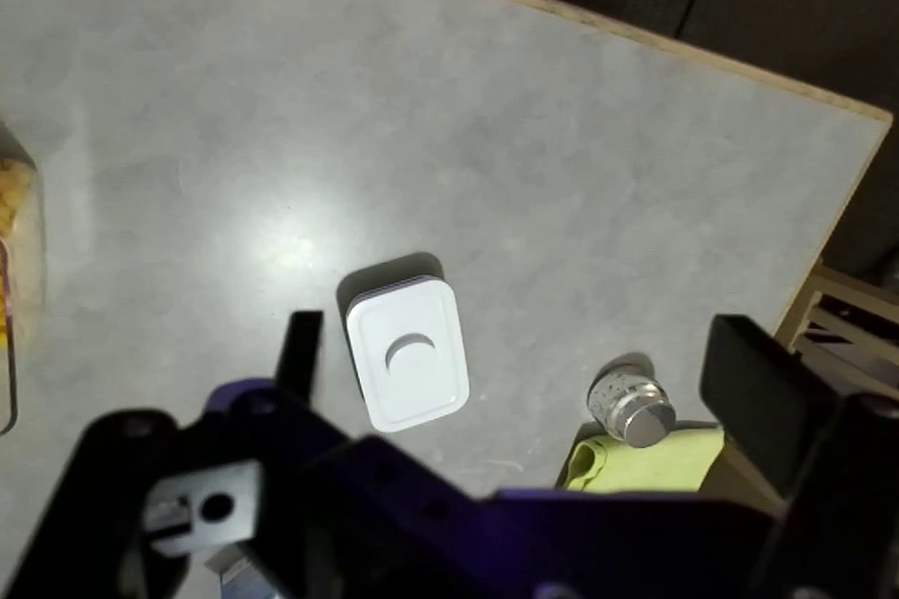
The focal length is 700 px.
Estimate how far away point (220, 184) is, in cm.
59.0
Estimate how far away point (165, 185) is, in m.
0.578
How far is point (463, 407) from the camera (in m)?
0.762
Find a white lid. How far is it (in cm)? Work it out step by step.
Position in the image: (403, 324)
Opposite edges: (355, 365), (463, 341)
Apparent span = sqrt((463 - 355)^2 + (365 - 341)^2) = 111 px
Physical span: about 10.6 cm
Depth = focal length * physical span / apparent span = 700 * 10.6 / 111 = 66.8 cm
